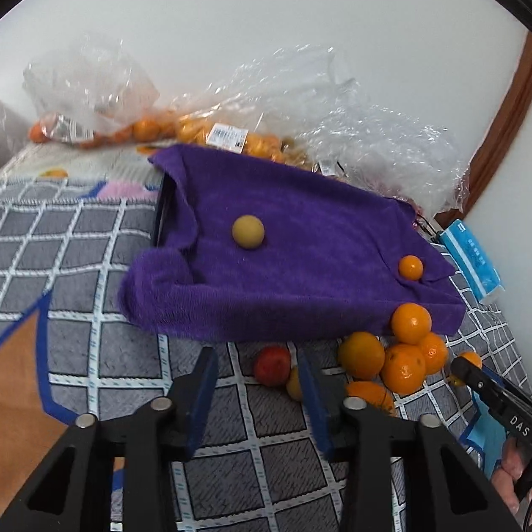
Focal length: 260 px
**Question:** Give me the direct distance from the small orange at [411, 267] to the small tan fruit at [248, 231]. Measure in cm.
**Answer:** 19.1 cm

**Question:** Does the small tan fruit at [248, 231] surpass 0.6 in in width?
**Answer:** yes

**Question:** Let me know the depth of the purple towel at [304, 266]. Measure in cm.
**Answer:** 22.7 cm

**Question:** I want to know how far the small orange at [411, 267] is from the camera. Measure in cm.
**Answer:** 25.8 cm

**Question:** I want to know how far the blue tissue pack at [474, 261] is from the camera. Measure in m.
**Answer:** 0.341 m

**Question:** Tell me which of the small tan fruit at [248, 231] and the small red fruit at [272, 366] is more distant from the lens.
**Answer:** the small tan fruit

